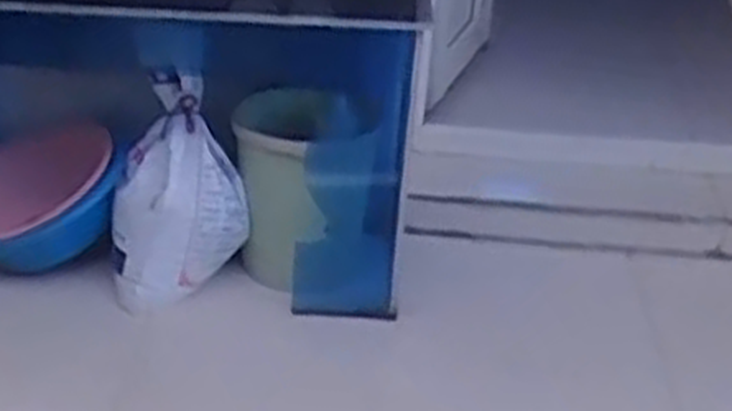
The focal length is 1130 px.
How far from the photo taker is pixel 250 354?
5.624ft

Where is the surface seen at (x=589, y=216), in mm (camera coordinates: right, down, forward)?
(411, 24, 2177)

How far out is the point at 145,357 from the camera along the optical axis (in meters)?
1.68

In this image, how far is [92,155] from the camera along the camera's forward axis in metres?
2.09

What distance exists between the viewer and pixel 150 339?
1.72 metres

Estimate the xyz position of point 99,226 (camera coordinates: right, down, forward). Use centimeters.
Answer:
(-43.5, 3.2, 180.9)

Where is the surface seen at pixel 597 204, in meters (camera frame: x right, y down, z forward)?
(0.437, 0.003, 2.234)

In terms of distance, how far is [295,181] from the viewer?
177.4cm

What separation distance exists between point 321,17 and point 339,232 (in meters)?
0.42

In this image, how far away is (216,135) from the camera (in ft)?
6.09

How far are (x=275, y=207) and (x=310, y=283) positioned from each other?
158 millimetres

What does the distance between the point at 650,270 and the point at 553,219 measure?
0.763 ft

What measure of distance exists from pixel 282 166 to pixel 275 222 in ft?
0.29

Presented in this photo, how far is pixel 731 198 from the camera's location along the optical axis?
220.8cm

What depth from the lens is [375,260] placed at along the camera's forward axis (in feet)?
6.47

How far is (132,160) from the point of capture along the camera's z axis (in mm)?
1811
